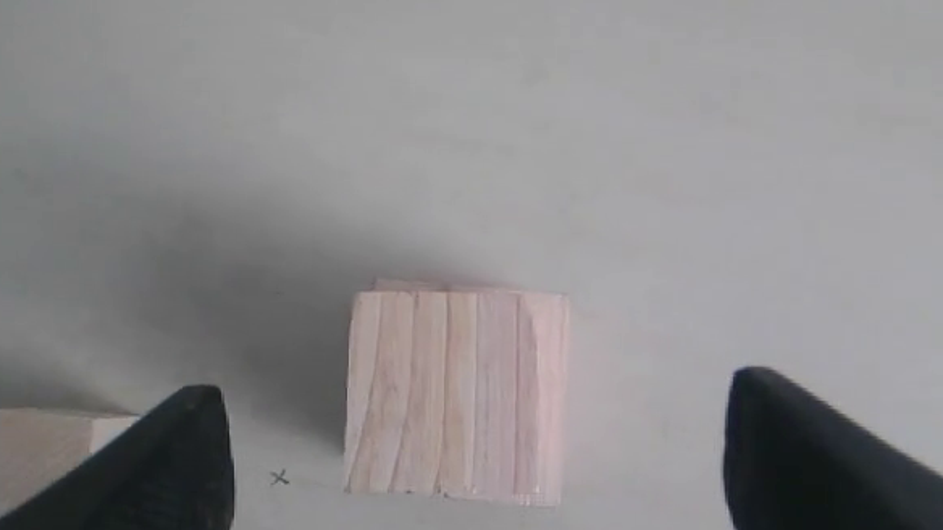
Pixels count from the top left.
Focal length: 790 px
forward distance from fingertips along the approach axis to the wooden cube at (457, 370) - 0.114 meters.
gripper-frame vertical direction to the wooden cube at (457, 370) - Down.
